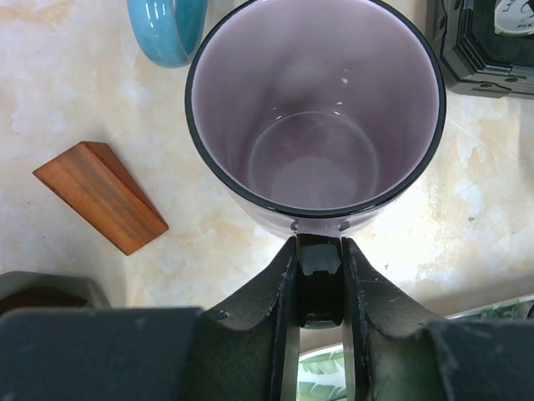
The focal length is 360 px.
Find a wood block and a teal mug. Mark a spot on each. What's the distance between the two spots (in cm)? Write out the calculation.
Wood block: at (85, 175), depth ~ 18.2 cm
Teal mug: at (166, 20), depth ~ 12.0 cm
Offset in the image plane ~ 8.3 cm
Depth offset = 18.2 - 12.0 = 6.2 cm
Straight-line distance = sqrt(offset in the image plane**2 + depth offset**2) = sqrt(8.3**2 + 6.2**2) = 10.4 cm
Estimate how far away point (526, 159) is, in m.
0.235
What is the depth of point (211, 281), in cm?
21.7
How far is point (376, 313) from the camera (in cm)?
7.3
